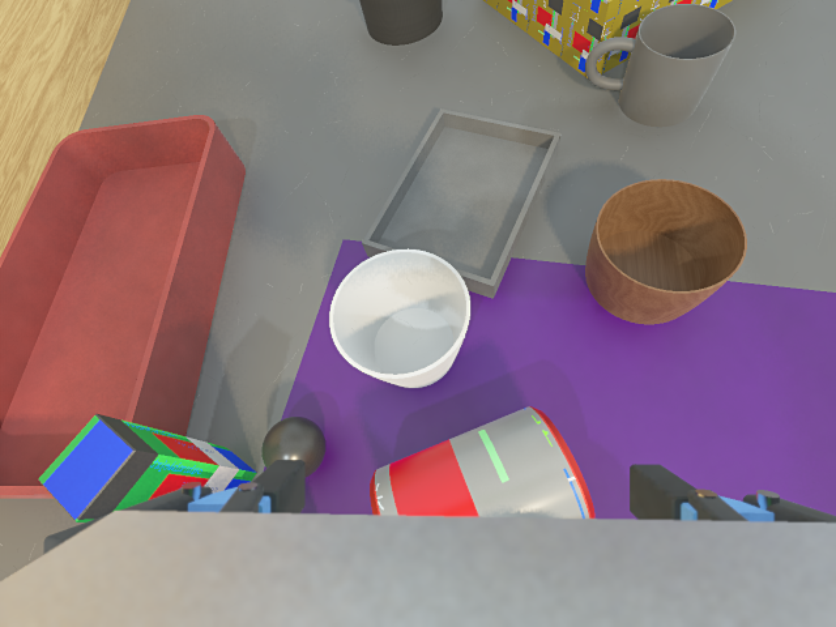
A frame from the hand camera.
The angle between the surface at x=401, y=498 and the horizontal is 21°.
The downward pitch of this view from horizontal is 63°.
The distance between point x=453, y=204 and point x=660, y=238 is 6.8 in.
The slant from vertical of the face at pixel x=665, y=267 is 90°.
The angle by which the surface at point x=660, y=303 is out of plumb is 2°.
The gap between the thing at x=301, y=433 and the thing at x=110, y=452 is 0.7 in.
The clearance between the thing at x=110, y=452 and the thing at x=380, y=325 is 4.0 in.
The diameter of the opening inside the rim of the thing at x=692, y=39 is 2.8 in.
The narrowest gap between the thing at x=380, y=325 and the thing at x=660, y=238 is 3.8 in.
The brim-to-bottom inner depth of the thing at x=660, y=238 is 2.1 in.
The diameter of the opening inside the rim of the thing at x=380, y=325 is 3.4 in.
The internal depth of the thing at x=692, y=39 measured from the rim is 2.3 in.
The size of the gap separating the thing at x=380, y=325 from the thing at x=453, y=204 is 1.0 in.
